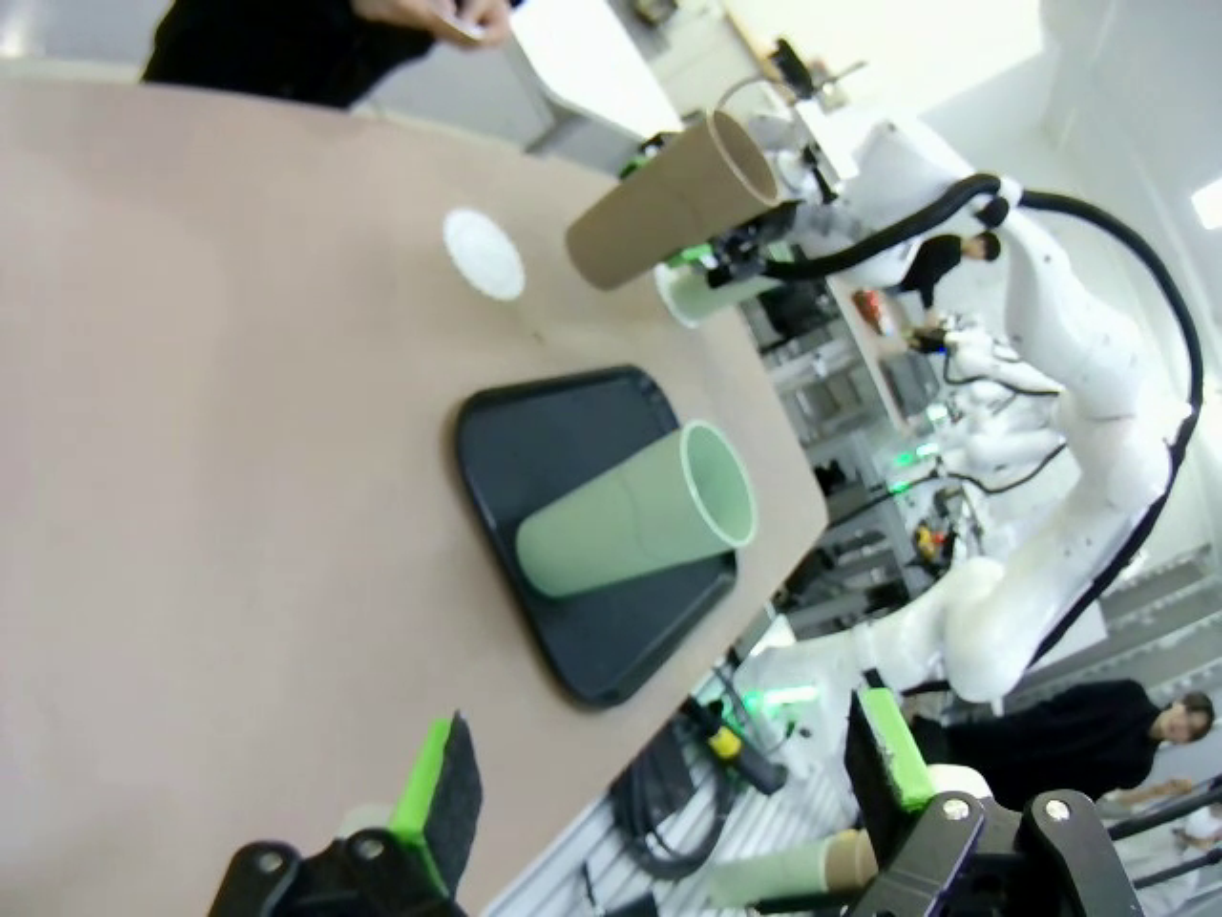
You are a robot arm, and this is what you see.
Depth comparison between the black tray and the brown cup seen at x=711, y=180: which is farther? The black tray.
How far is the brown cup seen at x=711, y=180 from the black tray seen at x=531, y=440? 25.0 centimetres.
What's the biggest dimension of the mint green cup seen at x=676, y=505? 17.2 centimetres.
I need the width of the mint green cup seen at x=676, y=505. 7.2 centimetres.
